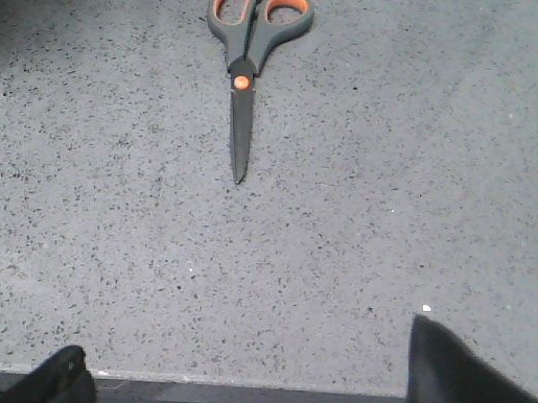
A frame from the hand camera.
To center the gripper's aim on the scissors seen at <250, 63>, which vertical direction in the camera picture?
up
How far ahead of your fingertips is the scissors seen at <250, 63>, counting only the way the gripper faces? [metres]
0.282
How far does the scissors seen at <250, 63> sit to either side of the jaws? [metres]
left 0.001
